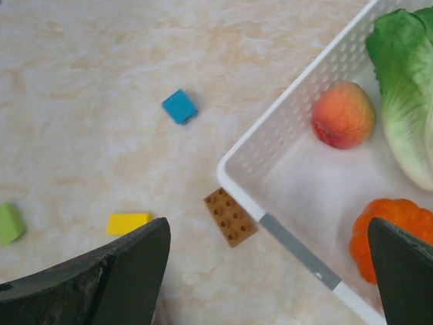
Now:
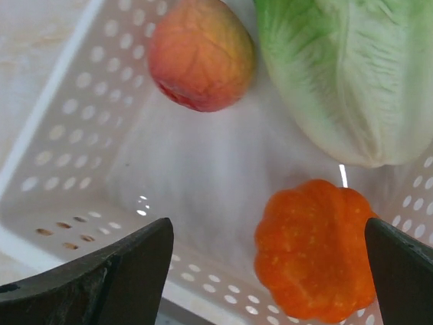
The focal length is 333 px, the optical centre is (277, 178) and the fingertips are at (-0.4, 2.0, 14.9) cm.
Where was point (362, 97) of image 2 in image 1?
out of view
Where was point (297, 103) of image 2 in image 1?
[398, 146]
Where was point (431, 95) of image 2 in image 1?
out of view
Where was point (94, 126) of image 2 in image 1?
[274, 140]
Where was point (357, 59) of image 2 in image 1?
out of view
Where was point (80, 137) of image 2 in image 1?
[266, 144]
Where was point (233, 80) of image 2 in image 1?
[360, 128]
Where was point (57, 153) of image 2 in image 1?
[255, 148]
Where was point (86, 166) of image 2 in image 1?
[260, 164]
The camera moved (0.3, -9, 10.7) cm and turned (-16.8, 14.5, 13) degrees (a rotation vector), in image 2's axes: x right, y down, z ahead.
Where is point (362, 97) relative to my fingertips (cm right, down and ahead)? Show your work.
Same point in image 1: out of view, so can't triangulate
Depth ≈ 16.0 cm
Right of the camera = (x - centre x) × depth / focal length = (362 - 277) × 16.0 / 333 = 4.1 cm
Down from the camera = (y - centre y) × depth / focal length = (97 - 178) × 16.0 / 333 = -3.9 cm
Offset = (right, down, depth) - fingertips = (4.1, -3.9, 16.0) - (-0.4, 2.0, 14.9) = (4.5, -5.9, 1.1) cm
If I closed now, would that point be between the fingertips? no
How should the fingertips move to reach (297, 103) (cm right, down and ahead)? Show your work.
Same point in image 1: (398, 146)
Lens distortion: small
With the camera's turn undone = (398, 146) rotated by (16.8, -14.5, -13) degrees = (293, 28)
Disparity in y = 28 - 103 = -75 px
Pixels from centre = 28 - 178 = -150 px
Depth = (focal length × move down - pixels from centre × move ahead) / disparity = (333 × (-9) - (-150) × 10.7) / (-75) = (-2997 - (-1605)) / (-75) = -1392 / (-75) = 18.6 cm
Right of the camera = (x - centre x) × depth / focal length = (297 - 277) × 18.6 / 333 = 1.1 cm
Down from the camera = (y - centre y) × depth / focal length = (103 - 178) × 18.6 / 333 = -4.2 cm
Offset = (right, down, depth) - fingertips = (1.1, -4.2, 18.6) - (-0.4, 2.0, 14.9) = (1.5, -6.2, 3.7) cm
If I closed now, would that point be between the fingertips? no
